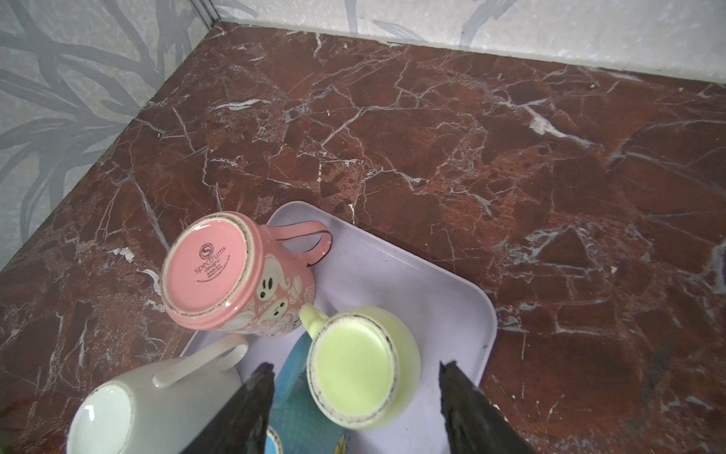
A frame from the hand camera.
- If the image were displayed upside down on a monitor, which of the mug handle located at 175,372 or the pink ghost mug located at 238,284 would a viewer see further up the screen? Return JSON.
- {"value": "the mug handle"}
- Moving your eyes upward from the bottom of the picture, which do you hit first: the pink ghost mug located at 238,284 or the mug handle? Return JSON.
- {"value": "the mug handle"}
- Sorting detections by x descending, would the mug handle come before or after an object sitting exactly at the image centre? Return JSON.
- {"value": "after"}
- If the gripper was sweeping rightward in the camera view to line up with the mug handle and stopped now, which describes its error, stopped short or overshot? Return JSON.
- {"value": "overshot"}
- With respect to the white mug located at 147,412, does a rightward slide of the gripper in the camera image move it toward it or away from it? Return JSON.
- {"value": "away from it"}
